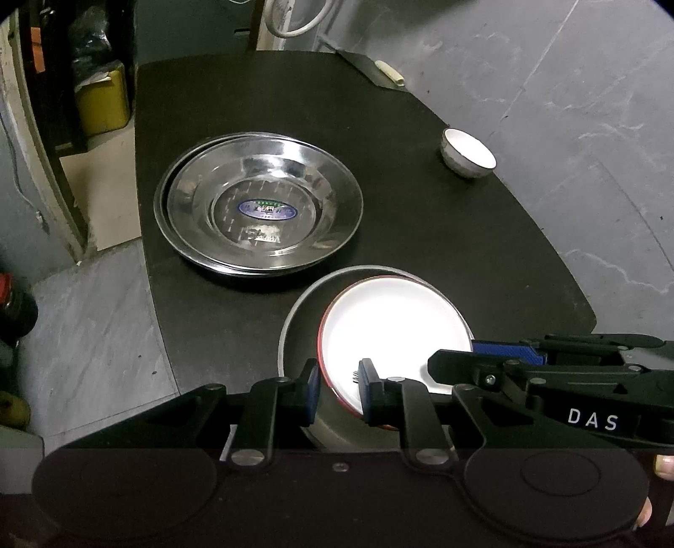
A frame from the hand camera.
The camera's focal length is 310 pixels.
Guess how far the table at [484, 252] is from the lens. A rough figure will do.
13 inches
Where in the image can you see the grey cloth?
Not in frame
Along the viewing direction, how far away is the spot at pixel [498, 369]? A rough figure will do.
5 inches
